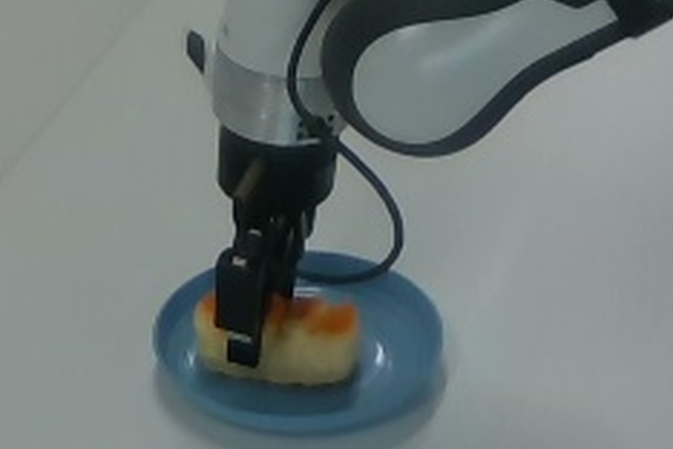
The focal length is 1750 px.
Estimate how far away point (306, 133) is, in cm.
103.0
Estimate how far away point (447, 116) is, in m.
0.894
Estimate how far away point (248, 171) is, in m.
1.060
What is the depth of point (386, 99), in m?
0.894
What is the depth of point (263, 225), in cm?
107.9
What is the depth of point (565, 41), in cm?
86.9
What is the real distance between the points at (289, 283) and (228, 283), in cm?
11.9
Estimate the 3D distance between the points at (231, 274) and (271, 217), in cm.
4.3
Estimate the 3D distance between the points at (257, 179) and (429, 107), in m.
0.186
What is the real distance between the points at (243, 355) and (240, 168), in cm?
13.6
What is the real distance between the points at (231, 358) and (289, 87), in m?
0.208
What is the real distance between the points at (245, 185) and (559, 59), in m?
0.245
